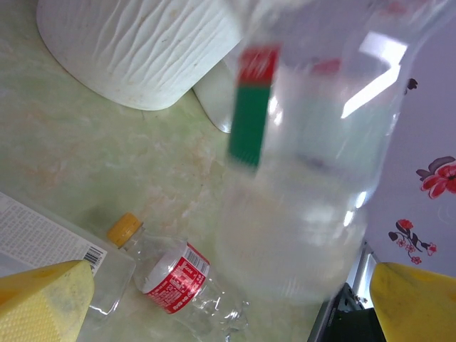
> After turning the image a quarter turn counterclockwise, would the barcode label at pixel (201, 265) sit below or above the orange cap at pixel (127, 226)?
above
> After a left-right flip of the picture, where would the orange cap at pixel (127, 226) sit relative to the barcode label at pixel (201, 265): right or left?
right
